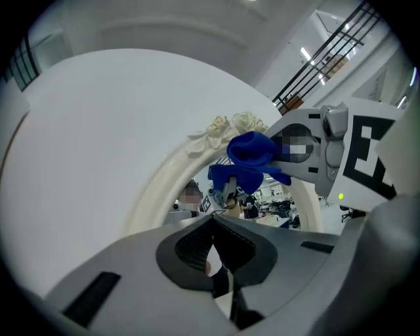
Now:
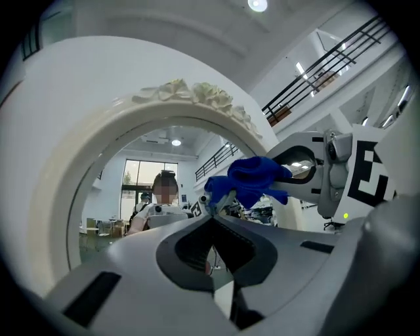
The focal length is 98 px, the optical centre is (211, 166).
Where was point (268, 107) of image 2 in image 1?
[279, 97]
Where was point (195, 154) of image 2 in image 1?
hidden
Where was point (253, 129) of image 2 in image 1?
hidden
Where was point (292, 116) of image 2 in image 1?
[304, 106]
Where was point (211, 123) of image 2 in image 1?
hidden
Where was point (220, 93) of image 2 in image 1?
[258, 124]
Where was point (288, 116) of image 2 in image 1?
[300, 106]
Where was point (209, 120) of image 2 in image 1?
hidden
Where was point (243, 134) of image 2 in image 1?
hidden
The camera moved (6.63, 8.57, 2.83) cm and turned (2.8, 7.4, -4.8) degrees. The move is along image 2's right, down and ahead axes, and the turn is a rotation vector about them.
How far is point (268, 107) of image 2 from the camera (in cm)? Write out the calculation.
Same point in image 1: (279, 97)
Lens distortion: too large to triangulate
Depth by eye ~ 235.4 cm
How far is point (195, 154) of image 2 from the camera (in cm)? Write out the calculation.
Same point in image 1: hidden, so can't triangulate
Depth by eye ~ 663.2 cm
